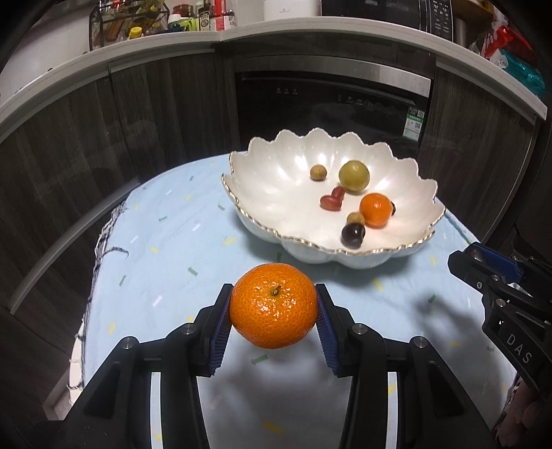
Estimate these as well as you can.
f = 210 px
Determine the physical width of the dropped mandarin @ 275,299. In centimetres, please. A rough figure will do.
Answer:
4 cm.
